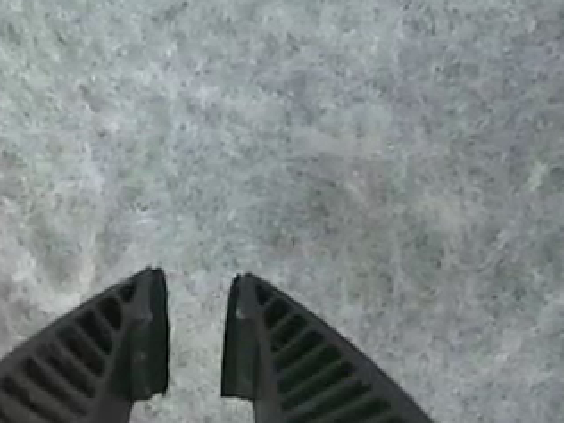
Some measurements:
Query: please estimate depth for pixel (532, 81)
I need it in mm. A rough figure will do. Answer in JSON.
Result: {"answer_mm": 182}
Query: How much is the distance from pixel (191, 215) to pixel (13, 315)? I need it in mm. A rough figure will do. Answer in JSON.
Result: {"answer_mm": 43}
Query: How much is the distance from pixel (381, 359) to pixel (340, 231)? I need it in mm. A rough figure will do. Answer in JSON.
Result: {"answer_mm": 30}
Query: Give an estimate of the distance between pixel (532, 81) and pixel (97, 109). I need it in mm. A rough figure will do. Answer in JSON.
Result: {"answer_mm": 96}
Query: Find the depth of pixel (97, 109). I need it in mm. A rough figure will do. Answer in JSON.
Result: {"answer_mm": 171}
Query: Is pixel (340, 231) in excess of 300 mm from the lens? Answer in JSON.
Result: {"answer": false}
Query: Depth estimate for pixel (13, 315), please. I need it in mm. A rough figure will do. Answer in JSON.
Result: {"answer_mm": 170}
